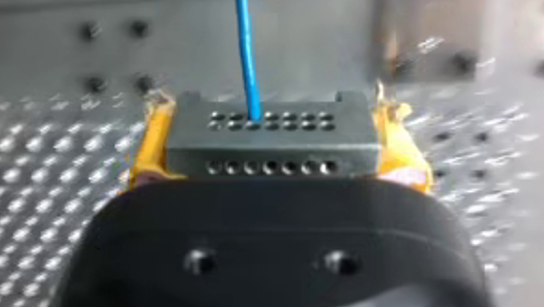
The distance from the camera to pixel (278, 228) comes out to 7.8 centimetres.
The picture puts the grey connector at (271, 145) at a depth of 10.9 centimetres.
Of the two, pixel (389, 23) and pixel (221, 259), the farther is pixel (389, 23).
The estimated depth of pixel (128, 71) from the camera is 31.7 centimetres.
